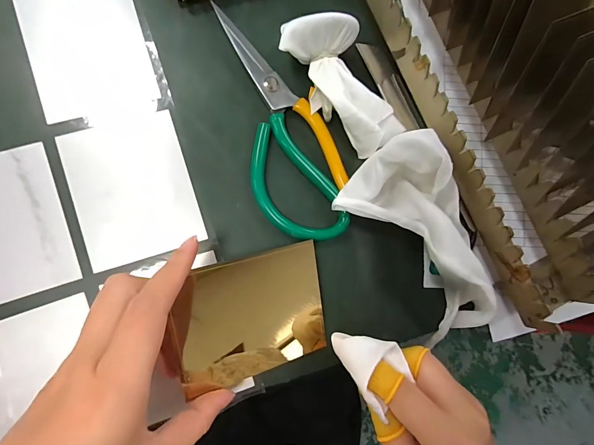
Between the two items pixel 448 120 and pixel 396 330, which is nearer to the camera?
pixel 448 120

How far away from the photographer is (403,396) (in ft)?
0.635

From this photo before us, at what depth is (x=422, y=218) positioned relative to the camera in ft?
0.757

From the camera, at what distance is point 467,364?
96.8 centimetres

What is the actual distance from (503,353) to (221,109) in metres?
1.106

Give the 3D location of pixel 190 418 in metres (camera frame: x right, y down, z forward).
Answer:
(-0.059, 0.109, 0.183)

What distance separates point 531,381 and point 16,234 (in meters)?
1.256

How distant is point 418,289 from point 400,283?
0.015 metres

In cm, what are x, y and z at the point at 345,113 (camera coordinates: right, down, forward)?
(3.3, -7.4, 22.5)

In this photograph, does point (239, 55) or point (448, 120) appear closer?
point (448, 120)

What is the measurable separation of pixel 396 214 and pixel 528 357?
3.444 feet

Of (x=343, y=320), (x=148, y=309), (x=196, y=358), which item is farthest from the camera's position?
(x=343, y=320)

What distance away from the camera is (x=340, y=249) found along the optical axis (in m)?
0.249

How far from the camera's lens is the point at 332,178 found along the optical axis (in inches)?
9.84

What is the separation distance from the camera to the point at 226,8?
0.847ft

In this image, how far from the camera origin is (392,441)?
0.202 m

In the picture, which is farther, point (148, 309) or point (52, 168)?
point (52, 168)

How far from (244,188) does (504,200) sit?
208 mm

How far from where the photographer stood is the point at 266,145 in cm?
24.5

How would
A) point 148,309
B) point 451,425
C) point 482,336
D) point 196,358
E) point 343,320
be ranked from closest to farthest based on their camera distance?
1. point 148,309
2. point 451,425
3. point 196,358
4. point 343,320
5. point 482,336

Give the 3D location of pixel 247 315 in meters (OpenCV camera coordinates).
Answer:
(-0.034, 0.065, 0.230)

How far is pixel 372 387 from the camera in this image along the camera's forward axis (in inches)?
7.90

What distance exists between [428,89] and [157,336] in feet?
0.740
